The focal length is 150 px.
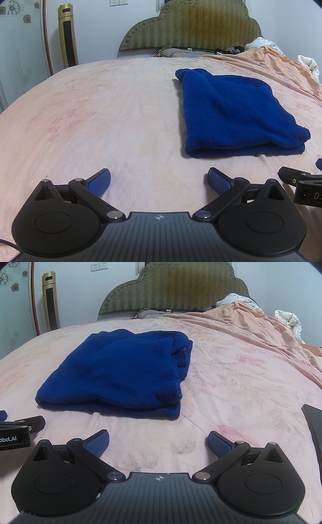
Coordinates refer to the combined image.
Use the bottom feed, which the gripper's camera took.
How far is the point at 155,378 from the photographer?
7.16 inches

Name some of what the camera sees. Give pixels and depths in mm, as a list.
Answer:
- bed [231, 383]: 227 mm

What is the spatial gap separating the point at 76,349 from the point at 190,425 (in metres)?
0.24

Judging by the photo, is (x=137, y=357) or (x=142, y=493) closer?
(x=142, y=493)

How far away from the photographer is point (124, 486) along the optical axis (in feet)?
0.16

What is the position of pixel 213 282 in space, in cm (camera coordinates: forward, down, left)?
(122.2, -127.0, -60.7)

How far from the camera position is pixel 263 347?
1.257 feet

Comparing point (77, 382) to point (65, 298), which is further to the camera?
point (65, 298)

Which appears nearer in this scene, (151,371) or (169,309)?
(151,371)

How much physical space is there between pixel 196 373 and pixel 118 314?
137.3 centimetres

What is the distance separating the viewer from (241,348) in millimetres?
349

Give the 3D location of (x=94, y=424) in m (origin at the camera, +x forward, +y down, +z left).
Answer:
(0.159, 0.031, 0.075)

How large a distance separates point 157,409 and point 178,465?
0.07 m

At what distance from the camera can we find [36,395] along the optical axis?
15.9cm

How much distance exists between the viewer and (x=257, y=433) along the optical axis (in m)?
0.15

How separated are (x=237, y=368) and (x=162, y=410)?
194mm

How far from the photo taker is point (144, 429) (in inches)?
6.22

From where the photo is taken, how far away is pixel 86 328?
48.9cm
